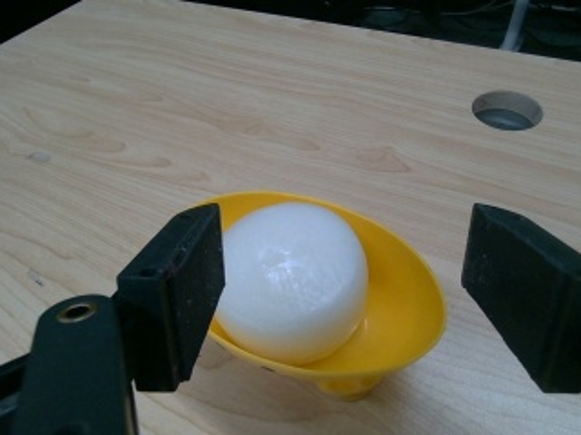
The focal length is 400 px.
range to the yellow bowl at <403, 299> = 16 centimetres
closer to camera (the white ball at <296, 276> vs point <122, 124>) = the white ball at <296, 276>
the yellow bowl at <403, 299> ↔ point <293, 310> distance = 5 centimetres
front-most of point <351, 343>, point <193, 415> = point <351, 343>
